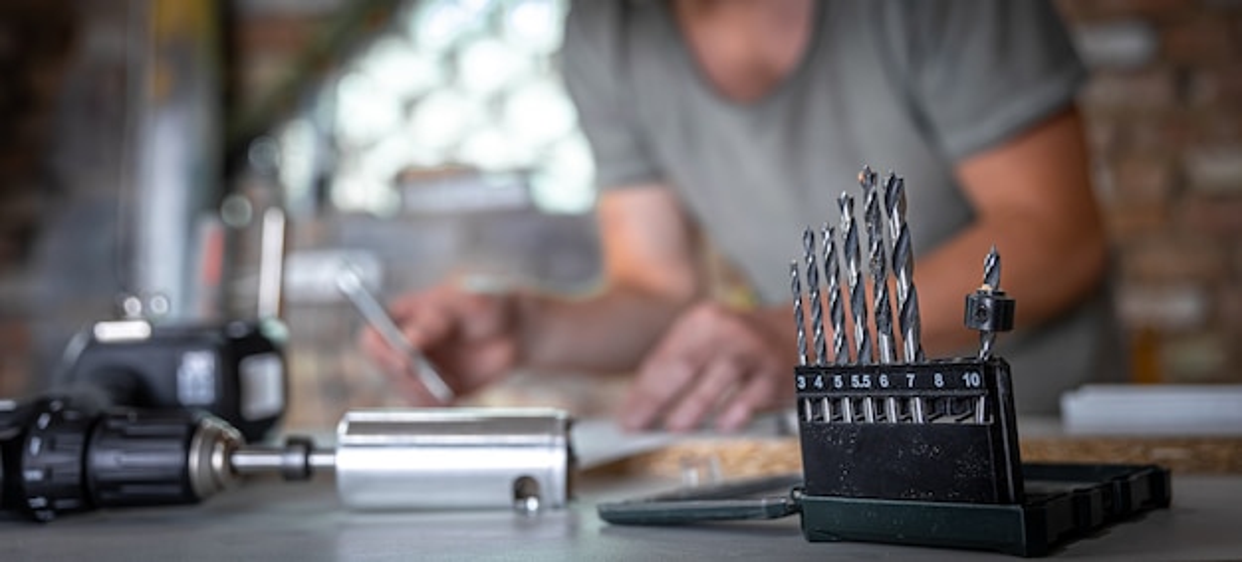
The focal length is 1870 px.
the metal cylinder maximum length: 91 millimetres.
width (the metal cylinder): 38 millimetres.
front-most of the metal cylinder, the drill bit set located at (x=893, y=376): The drill bit set.
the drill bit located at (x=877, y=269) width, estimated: 6 millimetres.
